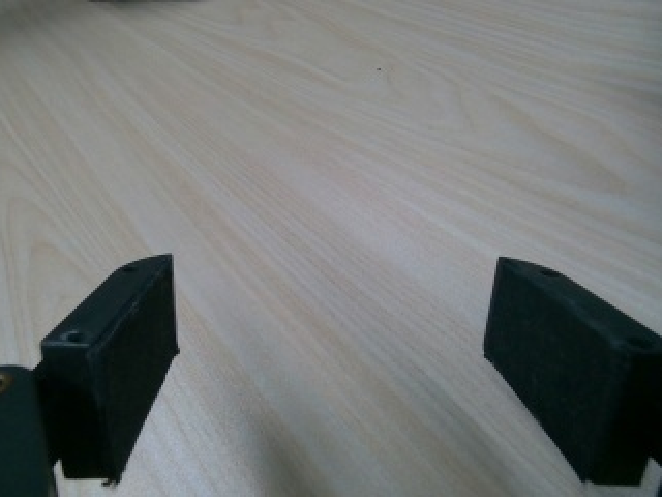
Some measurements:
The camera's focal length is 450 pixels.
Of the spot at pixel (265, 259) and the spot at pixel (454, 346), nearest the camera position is the spot at pixel (454, 346).
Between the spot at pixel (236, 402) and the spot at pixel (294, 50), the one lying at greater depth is the spot at pixel (294, 50).
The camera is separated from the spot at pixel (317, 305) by 0.14 m.
